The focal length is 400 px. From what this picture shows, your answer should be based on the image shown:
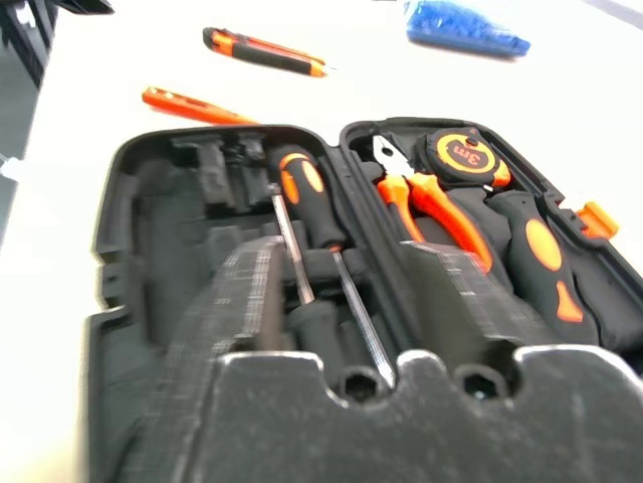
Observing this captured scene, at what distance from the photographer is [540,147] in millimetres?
407

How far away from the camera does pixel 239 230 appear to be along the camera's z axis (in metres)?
0.225

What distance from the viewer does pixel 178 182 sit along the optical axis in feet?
0.837

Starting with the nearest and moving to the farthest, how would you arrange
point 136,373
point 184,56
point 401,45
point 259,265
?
1. point 259,265
2. point 136,373
3. point 184,56
4. point 401,45

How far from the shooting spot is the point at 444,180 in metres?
0.285

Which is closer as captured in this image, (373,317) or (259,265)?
(259,265)

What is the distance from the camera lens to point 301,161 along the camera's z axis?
10.35 inches

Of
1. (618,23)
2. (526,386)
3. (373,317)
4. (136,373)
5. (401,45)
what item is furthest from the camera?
(618,23)

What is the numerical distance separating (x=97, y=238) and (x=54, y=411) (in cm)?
7.9

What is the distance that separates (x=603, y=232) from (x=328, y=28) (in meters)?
0.417

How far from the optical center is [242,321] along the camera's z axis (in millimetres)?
70

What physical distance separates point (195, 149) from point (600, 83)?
60.3 cm

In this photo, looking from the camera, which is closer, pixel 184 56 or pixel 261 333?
pixel 261 333

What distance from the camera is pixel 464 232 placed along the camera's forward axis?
24.1 centimetres

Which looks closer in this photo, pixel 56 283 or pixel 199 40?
pixel 56 283

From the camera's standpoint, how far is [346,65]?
0.456m

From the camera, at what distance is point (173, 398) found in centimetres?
6.3

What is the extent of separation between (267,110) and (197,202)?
150 mm

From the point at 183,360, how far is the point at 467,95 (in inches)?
19.17

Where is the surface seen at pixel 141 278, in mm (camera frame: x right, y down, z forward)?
(-86, 19, 195)

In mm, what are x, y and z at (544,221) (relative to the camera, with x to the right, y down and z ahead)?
(152, -12, 261)

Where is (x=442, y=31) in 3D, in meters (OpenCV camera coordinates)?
(0.163, -0.266, 0.503)

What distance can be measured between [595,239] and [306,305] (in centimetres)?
19.6
